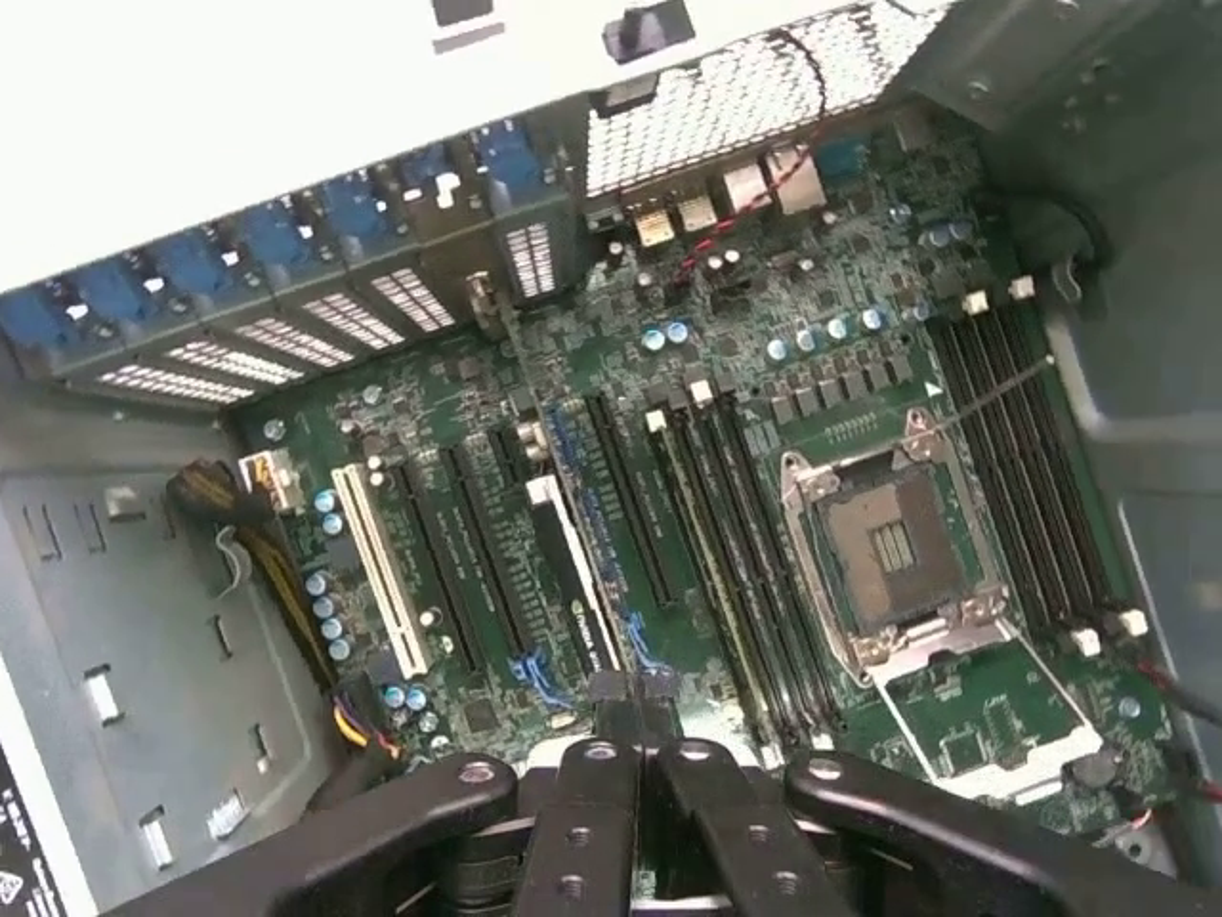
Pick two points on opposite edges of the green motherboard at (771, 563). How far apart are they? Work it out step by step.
True size ~ 30.6 cm
Endpoints: (386, 719), (1075, 442)
Size in pixels = sqrt((1075 - 386)**2 + (719 - 442)**2) = 743 px
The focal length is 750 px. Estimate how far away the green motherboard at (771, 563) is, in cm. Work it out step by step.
Depth = focal length * true size / size in pixels = 750 * 30.6 / 743 = 30.9 cm
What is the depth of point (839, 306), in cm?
30.9
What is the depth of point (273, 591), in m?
0.285
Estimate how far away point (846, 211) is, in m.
0.309
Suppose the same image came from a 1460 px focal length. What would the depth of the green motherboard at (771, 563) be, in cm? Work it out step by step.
Depth = focal length * true size / size in pixels = 1460 * 30.6 / 743 = 60.1 cm
